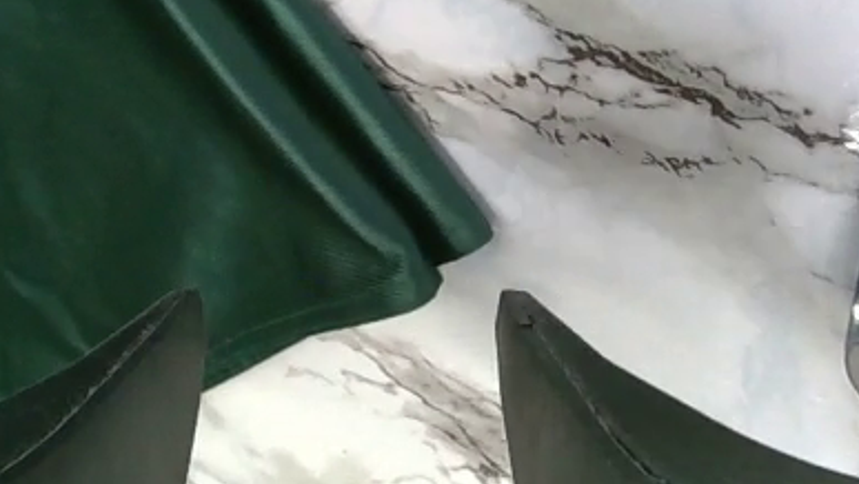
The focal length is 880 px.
Question: which way should the cloth located at <5, 47> move sideways to be horizontally centered in the image? one word please.
Answer: right

Question: fingertips short of the cloth located at <5, 47> after moving the gripper 0.049 meters forward? Write 1 for yes and 0 for no.
Answer: 1

